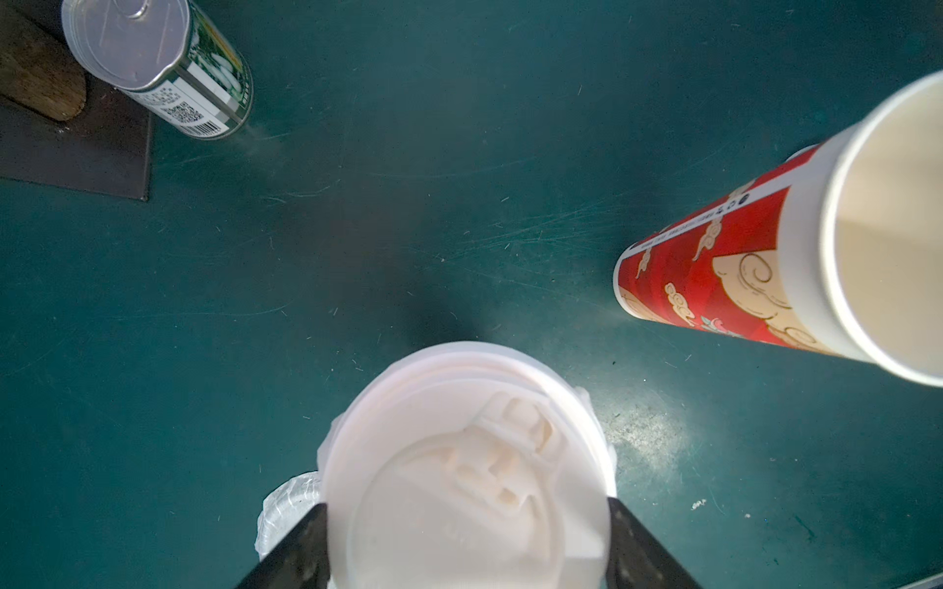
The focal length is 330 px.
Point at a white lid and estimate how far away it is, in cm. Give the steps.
Position in the image: (466, 465)
Opposite edges: (320, 466), (613, 464)
Size in pixels = √((613 - 320)² + (466 - 464)²) = 293 px
True size ≈ 7.7 cm
Depth = focal length · true size / size in pixels = 330 · 7.7 / 293 = 8.7 cm
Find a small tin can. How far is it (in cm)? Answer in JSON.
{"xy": [152, 45], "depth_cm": 19.4}
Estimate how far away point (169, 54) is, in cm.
19.4
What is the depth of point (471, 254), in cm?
26.1
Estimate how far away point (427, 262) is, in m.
0.261
